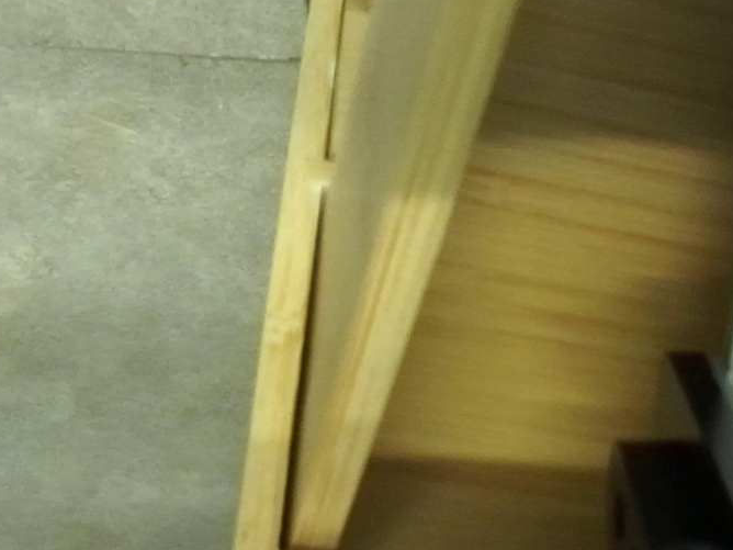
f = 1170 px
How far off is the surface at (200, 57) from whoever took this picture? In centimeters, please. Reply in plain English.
The depth of the surface at (200, 57) is 28.7 centimeters.
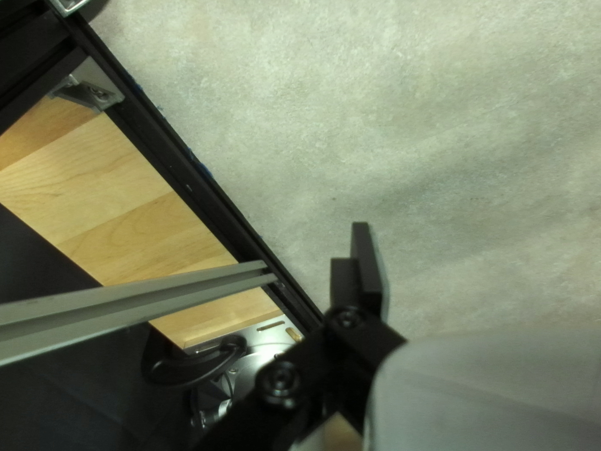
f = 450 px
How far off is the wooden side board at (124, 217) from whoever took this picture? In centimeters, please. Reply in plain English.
The depth of the wooden side board at (124, 217) is 35.3 centimeters.
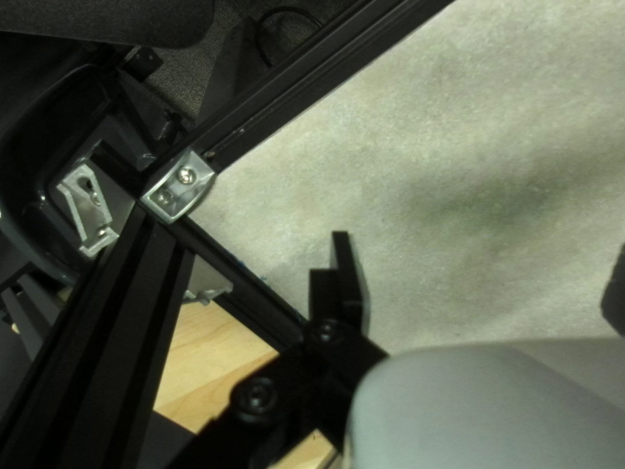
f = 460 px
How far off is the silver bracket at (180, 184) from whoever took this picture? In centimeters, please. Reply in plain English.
The depth of the silver bracket at (180, 184) is 22.3 centimeters.
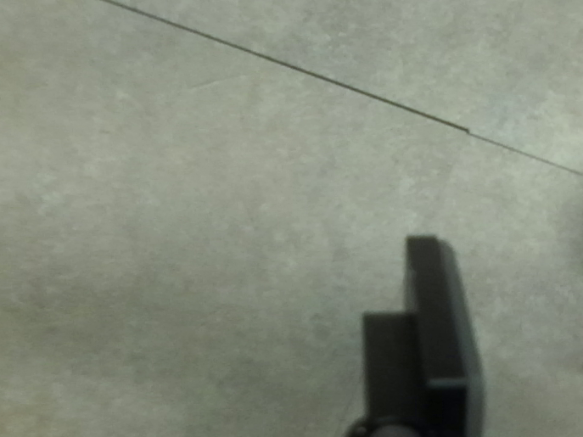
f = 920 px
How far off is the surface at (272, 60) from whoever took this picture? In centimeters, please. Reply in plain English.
The depth of the surface at (272, 60) is 29.8 centimeters.
